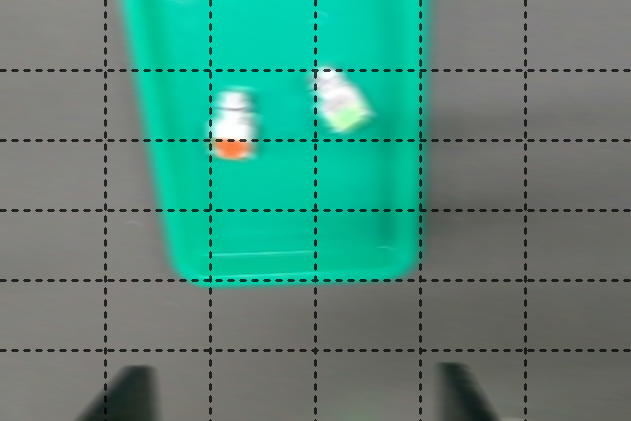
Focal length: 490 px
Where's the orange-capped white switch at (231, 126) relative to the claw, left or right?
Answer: Left
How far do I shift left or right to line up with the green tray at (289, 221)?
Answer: Left 3.4 cm
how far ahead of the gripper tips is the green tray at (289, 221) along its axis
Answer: Around 37.1 cm
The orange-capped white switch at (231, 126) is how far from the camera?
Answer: Around 46.5 cm
